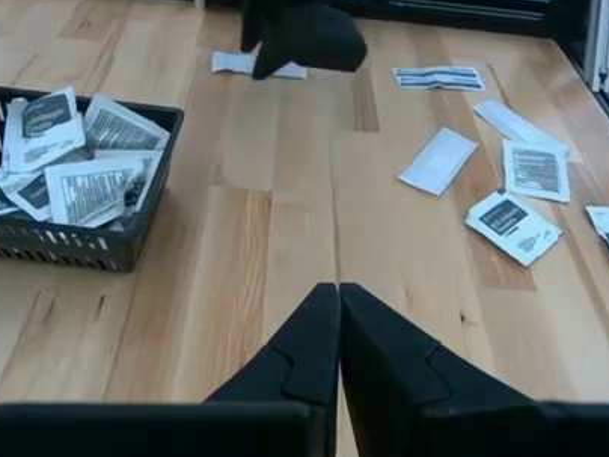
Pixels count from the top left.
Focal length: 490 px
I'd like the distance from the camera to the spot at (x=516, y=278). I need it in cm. About 32.5 centimeters
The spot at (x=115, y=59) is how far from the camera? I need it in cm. About 45.0 centimeters
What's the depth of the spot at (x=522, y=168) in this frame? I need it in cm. About 39.7 centimeters
